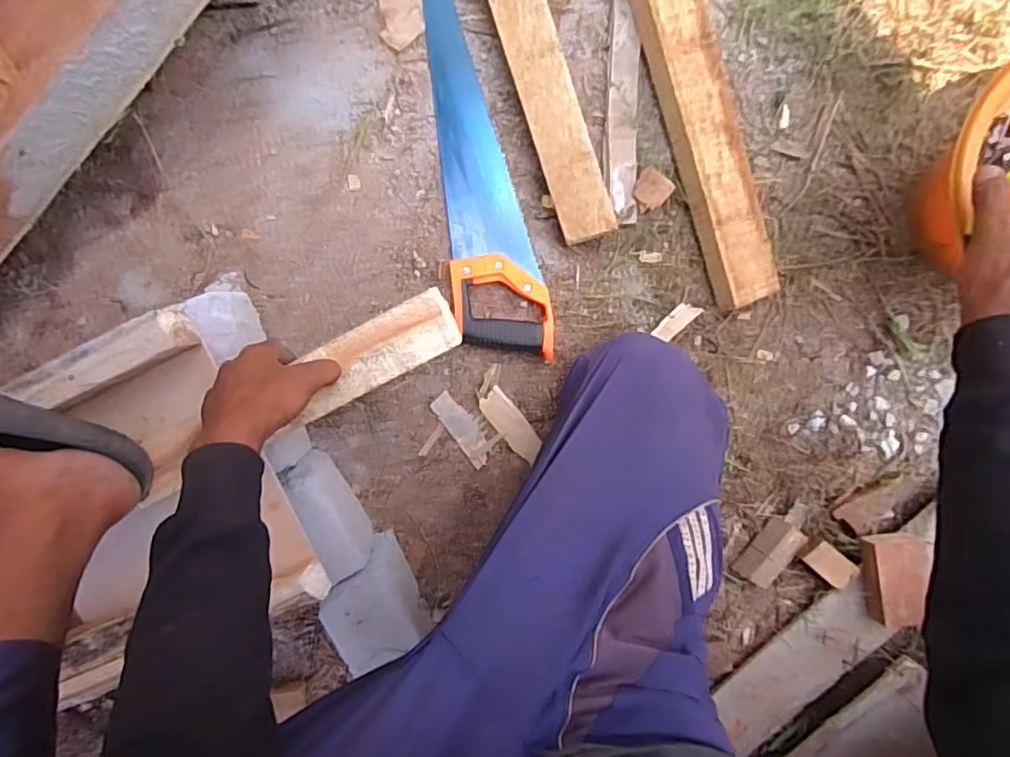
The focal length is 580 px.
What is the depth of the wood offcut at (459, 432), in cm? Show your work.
Edge pixels: (437, 396), (486, 461)
Actual span ≈ 10.2 cm
Apparent span = √((486 - 437)² + (461 - 396)²) = 81 px
Distance from the camera = focal length × actual span / apparent span = 580 × 10.2 / 81 = 73.0 cm
